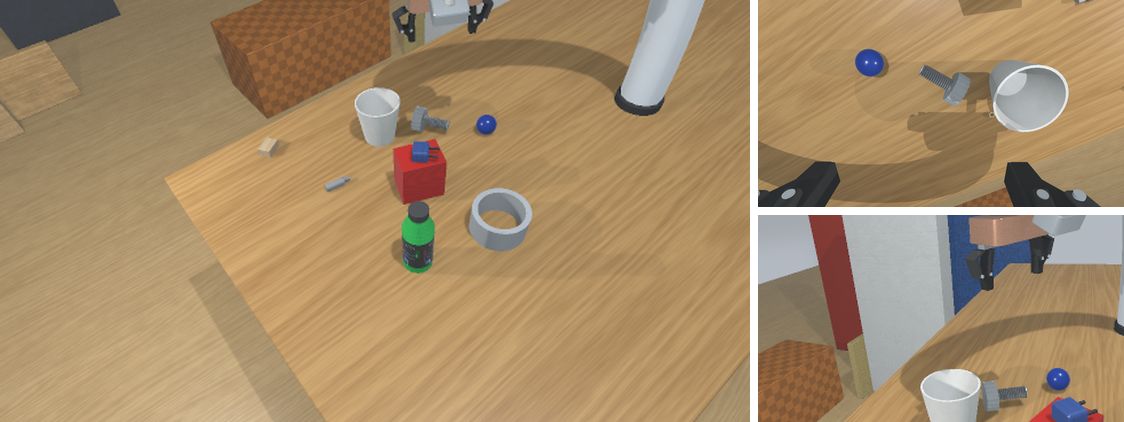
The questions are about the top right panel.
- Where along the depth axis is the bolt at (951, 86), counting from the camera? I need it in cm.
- 27.7 cm
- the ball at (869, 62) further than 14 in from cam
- no
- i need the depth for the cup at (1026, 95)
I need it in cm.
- 29.1 cm
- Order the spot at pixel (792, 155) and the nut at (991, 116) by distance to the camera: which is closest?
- the nut at (991, 116)
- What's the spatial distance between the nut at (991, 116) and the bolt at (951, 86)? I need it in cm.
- 10.2 cm
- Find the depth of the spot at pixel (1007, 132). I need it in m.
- 0.347 m
